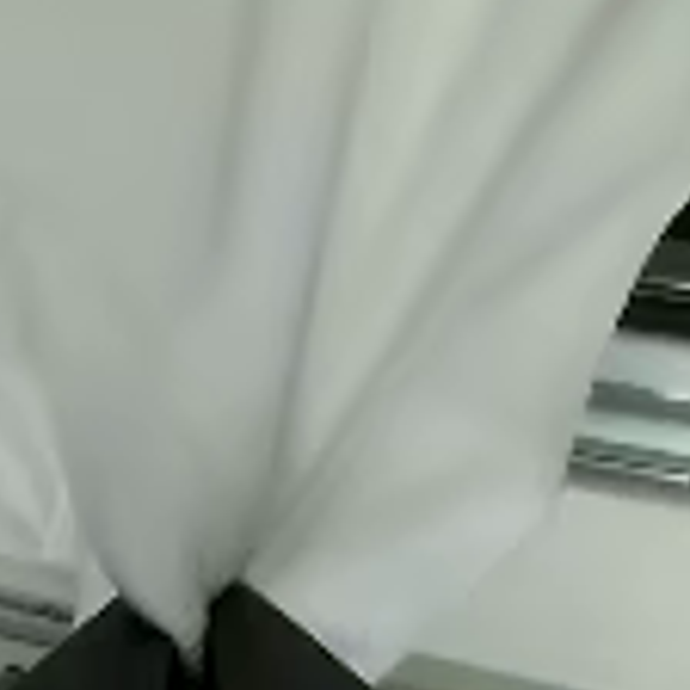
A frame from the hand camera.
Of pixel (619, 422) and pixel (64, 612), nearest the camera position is pixel (619, 422).
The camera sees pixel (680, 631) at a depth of 40 cm.
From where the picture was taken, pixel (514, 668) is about 41 cm away.
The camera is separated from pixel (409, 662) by 42 cm.
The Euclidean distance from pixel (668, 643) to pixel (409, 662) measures 7 cm.
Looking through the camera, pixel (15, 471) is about 45 cm away.
